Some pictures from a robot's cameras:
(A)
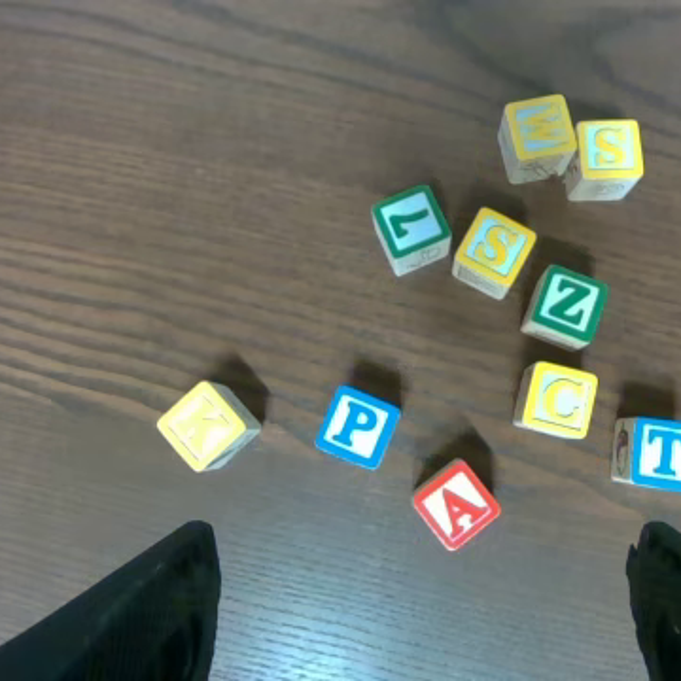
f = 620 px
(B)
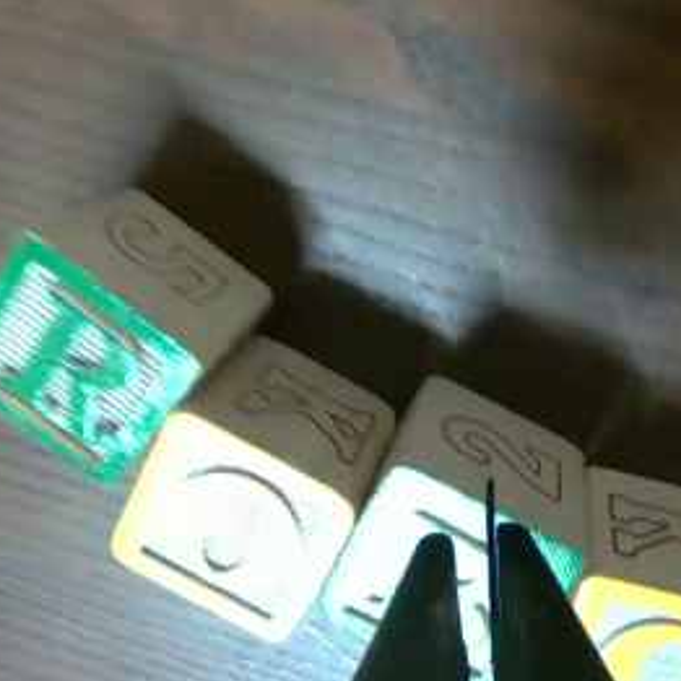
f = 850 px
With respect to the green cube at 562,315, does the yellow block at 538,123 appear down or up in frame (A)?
up

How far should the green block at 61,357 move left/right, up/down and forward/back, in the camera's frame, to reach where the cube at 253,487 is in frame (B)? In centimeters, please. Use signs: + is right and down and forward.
(2.6, 1.9, 0.3)

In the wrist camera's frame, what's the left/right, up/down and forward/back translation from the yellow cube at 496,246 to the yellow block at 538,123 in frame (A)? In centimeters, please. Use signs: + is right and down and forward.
(2.2, -6.2, 0.9)

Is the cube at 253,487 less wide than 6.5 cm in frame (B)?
yes

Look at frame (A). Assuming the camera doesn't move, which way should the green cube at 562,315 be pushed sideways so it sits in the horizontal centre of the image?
left

